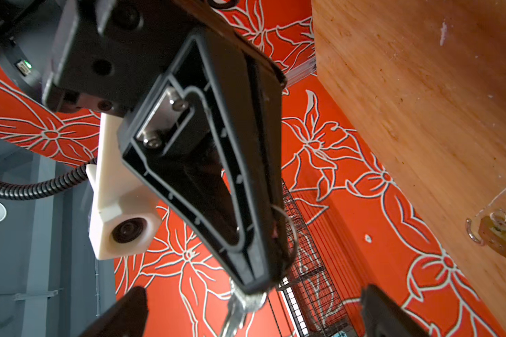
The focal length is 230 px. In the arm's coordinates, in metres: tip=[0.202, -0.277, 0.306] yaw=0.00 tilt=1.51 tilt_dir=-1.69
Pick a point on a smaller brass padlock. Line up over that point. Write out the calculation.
Smaller brass padlock: pixel (495, 233)
Going straight down, the gripper lands: right of the picture
Gap right in the picture ≈ 0.284 m (measured parallel to the ground, though from here the point appears left of the landing spot)
Gap up in the picture ≈ -0.218 m
Picture right, in the arm's axes = (cos(yaw), sin(yaw)) = (cos(0.00), sin(0.00)) = (1.000, 0.000)
Picture up, in the arm's axes = (-sin(yaw), cos(yaw)) = (0.000, 1.000)
Move = gap right × picture right + gap up × picture up = 0.284 × (1.000, 0.000) + (-0.218) × (0.000, 1.000) = (0.284, -0.218) m
Target = tip + move = (0.202, -0.277) + (0.284, -0.218) = (0.486, -0.495) m
Length of the move = √(0.284² + (-0.218)²) = 0.358 m
Already lined up (within 0.02 m)? 0.358 ≥ 0.02, so no
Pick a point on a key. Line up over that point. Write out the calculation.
Key: pixel (250, 300)
Going straight down, the gripper lands: right of the picture
Gap right in the picture ≈ -0.011 m
Gap up in the picture ≈ 0.012 m
Picture right, in the arm's axes = (cos(yaw), sin(yaw)) = (cos(0.00), sin(0.00)) = (1.000, 0.000)
Picture up, in the arm's axes = (-sin(yaw), cos(yaw)) = (0.000, 1.000)
Move = gap right × picture right + gap up × picture up = -0.011 × (1.000, 0.000) + 0.012 × (0.000, 1.000) = (-0.011, 0.012) m
Target = tip + move = (0.202, -0.277) + (-0.011, 0.012) = (0.191, -0.265) m
Length of the move = √((-0.011)² + 0.012²) = 0.016 m
Already lined up (within 0.02 m)? 0.016 < 0.02, so yes
